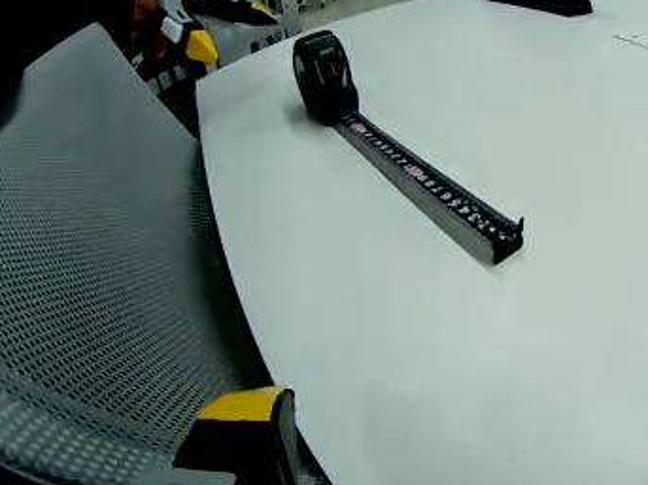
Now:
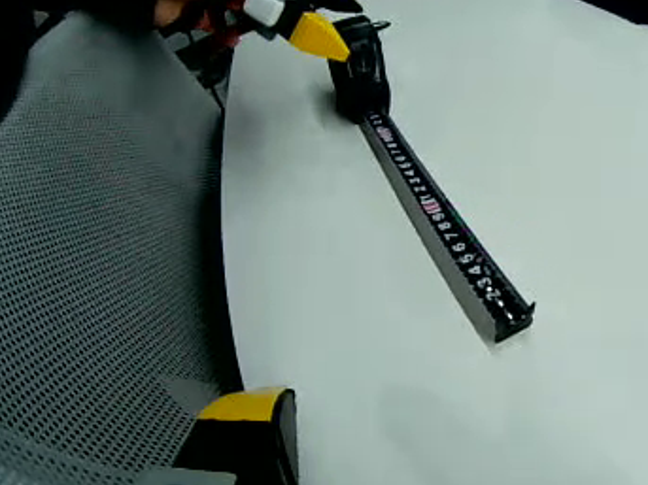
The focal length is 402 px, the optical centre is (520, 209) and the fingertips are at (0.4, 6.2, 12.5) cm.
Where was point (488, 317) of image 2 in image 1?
[484, 242]
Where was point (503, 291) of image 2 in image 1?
[492, 220]
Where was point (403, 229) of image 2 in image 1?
[390, 197]
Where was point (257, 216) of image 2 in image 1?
[251, 210]
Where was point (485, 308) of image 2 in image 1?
[480, 235]
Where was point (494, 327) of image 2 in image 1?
[490, 249]
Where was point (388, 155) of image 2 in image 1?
[366, 143]
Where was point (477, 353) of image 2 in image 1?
[475, 277]
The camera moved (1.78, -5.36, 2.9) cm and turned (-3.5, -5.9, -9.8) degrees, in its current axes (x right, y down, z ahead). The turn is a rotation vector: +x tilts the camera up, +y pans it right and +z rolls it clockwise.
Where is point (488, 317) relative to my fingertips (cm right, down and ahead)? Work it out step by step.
Same point in image 1: (484, 242)
Lens distortion: small
With the camera's turn undone = (484, 242) rotated by (3.5, 5.9, 9.8) degrees = (522, 214)
Shift in y = 214 − 317 = -103 px
Pixels from centre = 214 − 209 = 5 px
Depth = (focal length × move down − pixels from centre × move ahead) ÷ shift = (402 × (-5.36) − 5 × 2.9) ÷ (-103) = (-2154.72 − 14.5) ÷ (-103) = -2169.22 ÷ (-103) = 21.1 cm
Right of the camera ≈ -1.7 cm
Down from the camera ≈ 5.8 cm
From the fingertips = (right, down, depth) − fingertips = (-1.7, 5.8, 21.1) − (0.4, 6.2, 12.5) = (-2.1, -0.4, 8.6) cm
Between the fingers? no
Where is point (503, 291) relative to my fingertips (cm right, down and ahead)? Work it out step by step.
Same point in image 1: (492, 220)
Lens distortion: small
With the camera's turn undone = (492, 220) rotated by (3.5, 5.9, 9.8) degrees = (534, 194)
Shift in y = 194 − 291 = -97 px
Pixels from centre = 194 − 209 = -15 px
Depth = (focal length × move down − pixels from centre × move ahead) ÷ shift = (402 × (-5.36) − (-15) × 2.9) ÷ (-97) = (-2154.72 − (-43.5)) ÷ (-97) = -2111.22 ÷ (-97) = 21.8 cm
Right of the camera = (x − centre x) × depth ÷ focal length = (503 − 520) × 21.8 ÷ 402 = -0.9 cm
Down from the camera = (y − centre y) × depth ÷ focal length = (291 − 209) × 21.8 ÷ 402 = 4.4 cm
From the fingertips = (right, down, depth) − fingertips = (-0.9, 4.4, 21.8) − (0.4, 6.2, 12.5) = (-1.3, -1.8, 9.3) cm
Between the fingers? no
